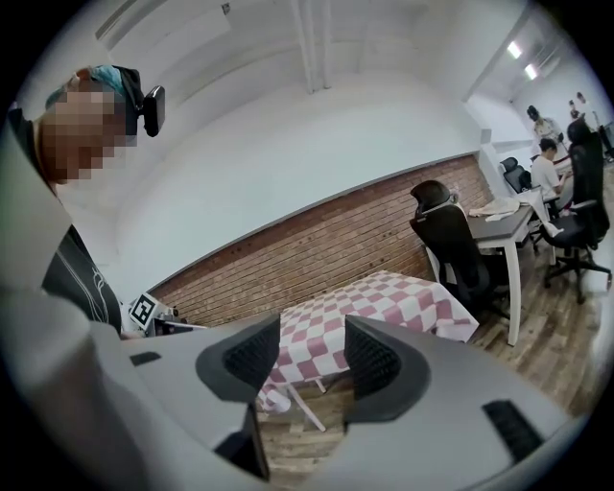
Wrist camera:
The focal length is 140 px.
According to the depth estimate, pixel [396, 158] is 3.7ft from the camera.
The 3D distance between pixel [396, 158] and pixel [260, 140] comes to 4.4ft.
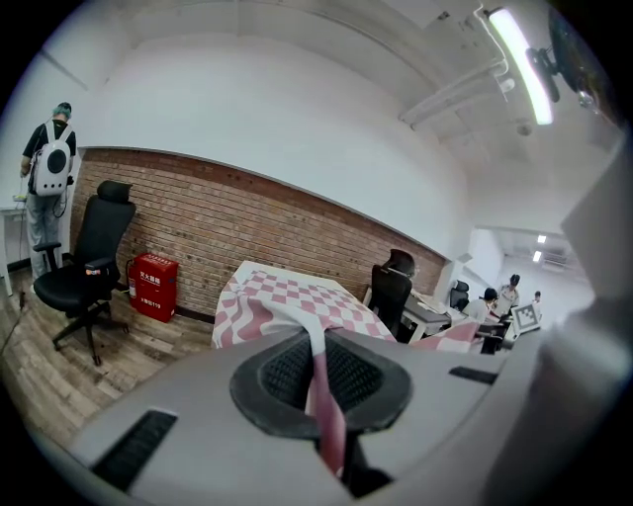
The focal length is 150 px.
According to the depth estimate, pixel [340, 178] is 3.5ft from the camera.
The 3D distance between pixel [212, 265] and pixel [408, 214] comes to 6.0ft.
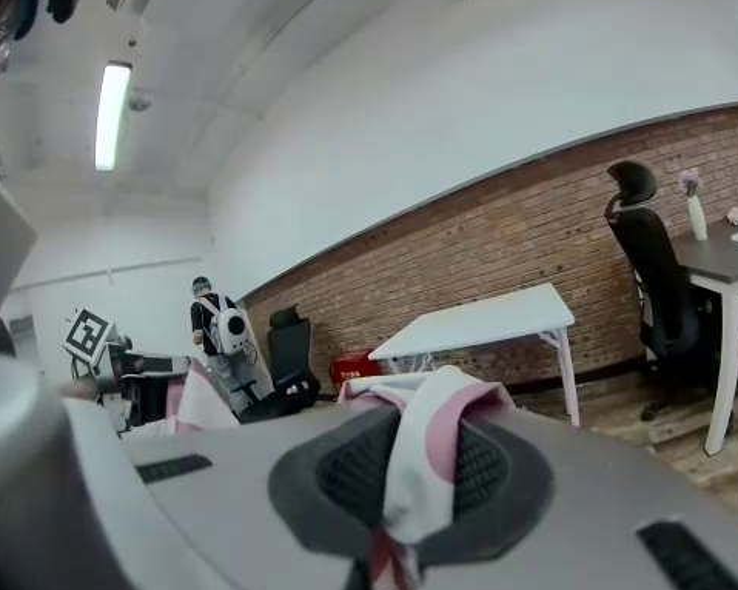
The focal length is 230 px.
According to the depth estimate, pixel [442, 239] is 4.3ft from the camera.
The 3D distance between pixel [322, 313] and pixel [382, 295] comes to 2.5ft.
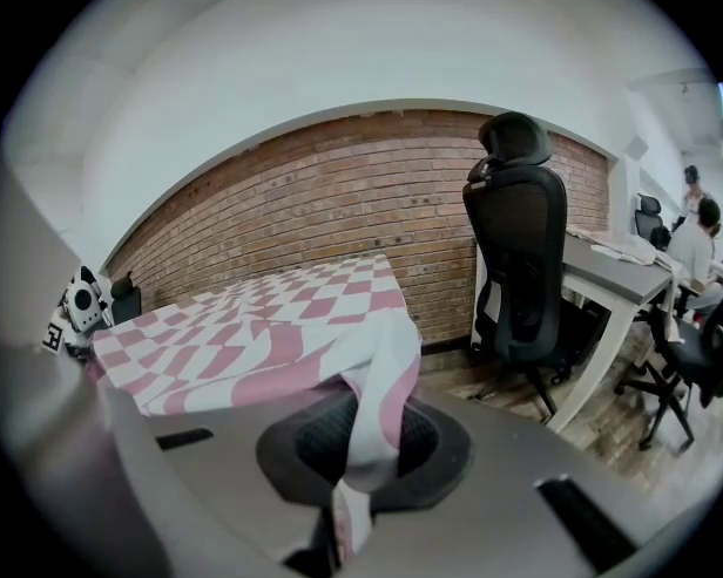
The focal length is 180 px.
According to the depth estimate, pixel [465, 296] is 3.3ft from the camera.
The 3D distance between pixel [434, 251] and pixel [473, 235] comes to 0.8ft.
